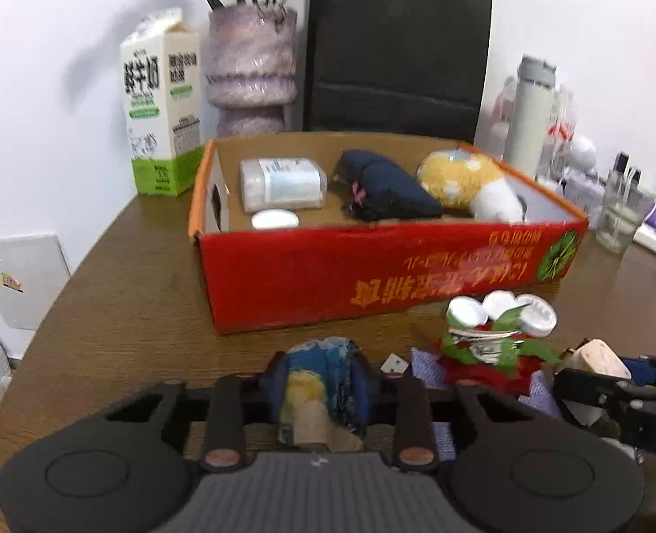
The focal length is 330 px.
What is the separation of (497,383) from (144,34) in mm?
444

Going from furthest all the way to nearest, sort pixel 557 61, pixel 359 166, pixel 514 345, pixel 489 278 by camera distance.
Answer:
pixel 557 61, pixel 359 166, pixel 489 278, pixel 514 345

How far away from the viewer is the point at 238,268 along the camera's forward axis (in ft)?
0.55

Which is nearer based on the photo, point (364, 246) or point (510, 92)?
point (364, 246)

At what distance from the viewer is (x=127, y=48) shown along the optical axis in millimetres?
268

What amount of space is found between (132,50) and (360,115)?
0.31 meters

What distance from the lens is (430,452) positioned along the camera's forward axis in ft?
0.20

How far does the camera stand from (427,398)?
0.09m

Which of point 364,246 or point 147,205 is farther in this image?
point 147,205

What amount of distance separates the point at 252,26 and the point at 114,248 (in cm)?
31.4

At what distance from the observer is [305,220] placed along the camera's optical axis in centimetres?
32.2

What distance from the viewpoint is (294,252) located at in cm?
17.1

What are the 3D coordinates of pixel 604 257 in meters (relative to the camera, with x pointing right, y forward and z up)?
(0.382, 0.341, 0.017)

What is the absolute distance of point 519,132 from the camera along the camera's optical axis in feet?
1.41

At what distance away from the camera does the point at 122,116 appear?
47.7cm

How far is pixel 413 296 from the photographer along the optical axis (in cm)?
22.0

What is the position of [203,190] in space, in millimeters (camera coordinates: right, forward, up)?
(-84, 209, 52)

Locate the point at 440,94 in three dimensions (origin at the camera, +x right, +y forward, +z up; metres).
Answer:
(0.164, 0.419, 0.250)

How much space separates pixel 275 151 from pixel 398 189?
155 millimetres

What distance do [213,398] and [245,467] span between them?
0.03 m

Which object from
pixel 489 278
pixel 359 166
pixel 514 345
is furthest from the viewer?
pixel 359 166

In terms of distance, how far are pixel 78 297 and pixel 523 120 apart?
60.2cm

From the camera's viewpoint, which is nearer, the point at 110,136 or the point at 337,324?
the point at 337,324
